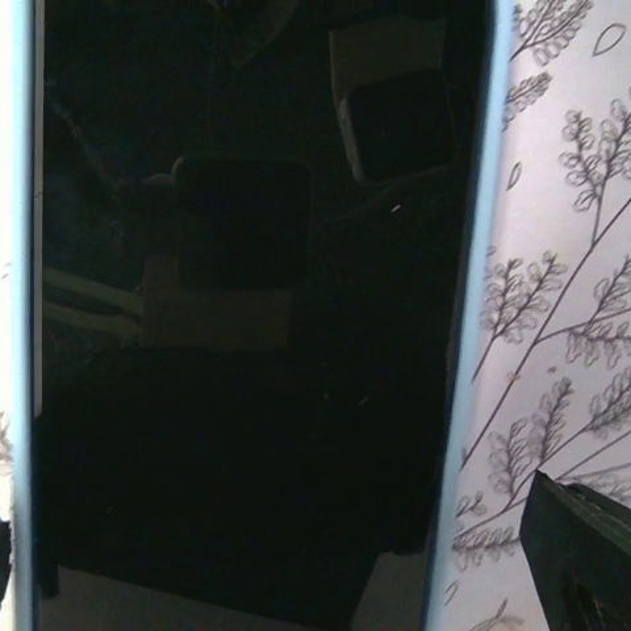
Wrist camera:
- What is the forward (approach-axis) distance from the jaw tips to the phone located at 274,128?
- 1.1 inches
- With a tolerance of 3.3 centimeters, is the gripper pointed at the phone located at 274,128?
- no
